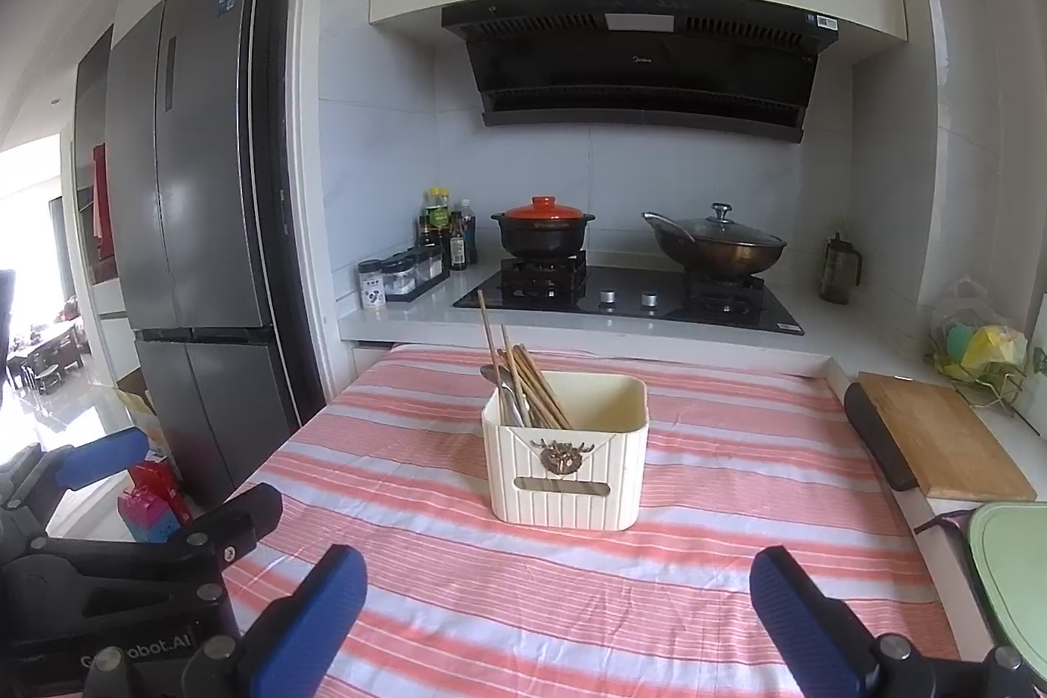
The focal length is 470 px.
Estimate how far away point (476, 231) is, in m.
1.370
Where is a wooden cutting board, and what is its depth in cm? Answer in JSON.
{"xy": [949, 461], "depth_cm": 43.4}
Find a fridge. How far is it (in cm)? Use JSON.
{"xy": [222, 345], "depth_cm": 99.9}
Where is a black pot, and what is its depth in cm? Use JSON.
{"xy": [524, 235], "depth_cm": 102.5}
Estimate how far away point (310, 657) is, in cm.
8.2
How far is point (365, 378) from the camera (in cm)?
80.2
